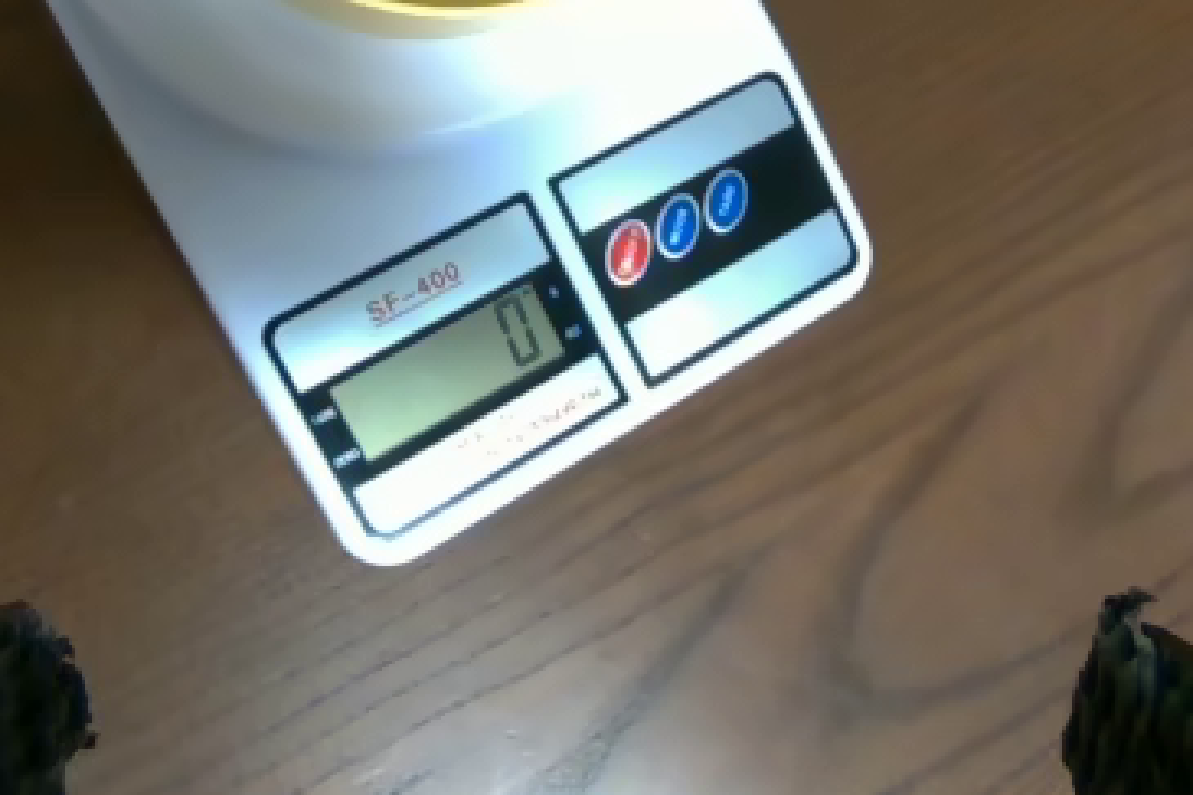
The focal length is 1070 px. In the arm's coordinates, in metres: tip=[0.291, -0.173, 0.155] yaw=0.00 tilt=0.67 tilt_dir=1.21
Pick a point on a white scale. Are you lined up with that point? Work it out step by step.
White scale: pixel (514, 220)
Where the gripper would land, going straight down: (401, 564)
Gap right in the image: about 0.022 m
Gap up in the image: about 0.078 m
Image right, in the arm's axes = (cos(yaw), sin(yaw)) = (cos(0.00), sin(0.00)) = (1.000, 0.000)
Image up, in the arm's axes = (-sin(yaw), cos(yaw)) = (0.000, 1.000)
Move = gap right * image right + gap up * image up = 0.022 * (1.000, 0.000) + 0.078 * (0.000, 1.000) = (0.022, 0.078) m
Goal = tip + move = (0.291, -0.173) + (0.022, 0.078) = (0.313, -0.095) m
Length of the move = sqrt(0.022^2 + 0.078^2) = 0.081 m
Lined up (within 0.02 m)? 0.081 >= 0.02, so no
